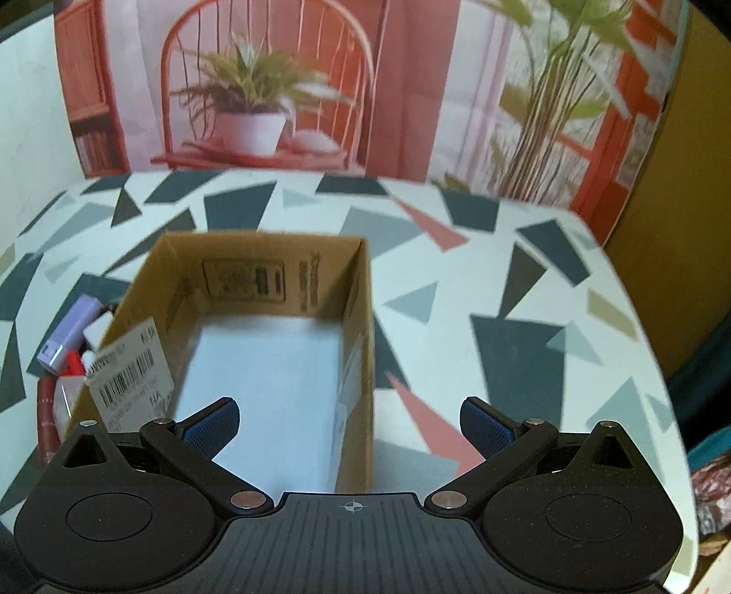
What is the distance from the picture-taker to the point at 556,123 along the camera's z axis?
458 millimetres

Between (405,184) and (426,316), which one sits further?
(405,184)

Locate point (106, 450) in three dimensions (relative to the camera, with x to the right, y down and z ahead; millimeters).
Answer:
(-59, 31, 62)

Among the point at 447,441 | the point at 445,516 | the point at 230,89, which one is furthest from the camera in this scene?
the point at 230,89

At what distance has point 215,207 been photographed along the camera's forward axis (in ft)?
1.540

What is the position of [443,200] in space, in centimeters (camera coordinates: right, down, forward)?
(14.7, -19.5, 50.8)

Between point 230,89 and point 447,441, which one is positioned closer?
point 447,441

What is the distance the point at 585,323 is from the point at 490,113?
37.9 cm

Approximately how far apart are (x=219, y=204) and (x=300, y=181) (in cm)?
13.4

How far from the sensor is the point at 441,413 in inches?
12.46

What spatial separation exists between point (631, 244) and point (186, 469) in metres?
0.795

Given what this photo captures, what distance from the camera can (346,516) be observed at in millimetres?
54

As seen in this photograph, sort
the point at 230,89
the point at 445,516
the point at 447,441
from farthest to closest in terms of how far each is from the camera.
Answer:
the point at 230,89
the point at 447,441
the point at 445,516

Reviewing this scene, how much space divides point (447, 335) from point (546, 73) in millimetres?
478

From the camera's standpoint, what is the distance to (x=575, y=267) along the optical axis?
17.73 inches

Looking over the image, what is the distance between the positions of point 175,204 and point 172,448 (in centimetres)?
51.9

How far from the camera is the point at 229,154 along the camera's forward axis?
0.538 metres

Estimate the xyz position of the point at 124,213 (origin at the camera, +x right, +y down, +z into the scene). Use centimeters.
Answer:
(-38.3, -18.4, 46.0)

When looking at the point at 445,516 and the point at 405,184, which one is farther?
the point at 405,184

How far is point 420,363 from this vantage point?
13.51 inches

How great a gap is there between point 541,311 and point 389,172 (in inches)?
14.86

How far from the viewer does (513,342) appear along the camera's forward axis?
0.367 meters

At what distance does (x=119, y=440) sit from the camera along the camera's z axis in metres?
0.075
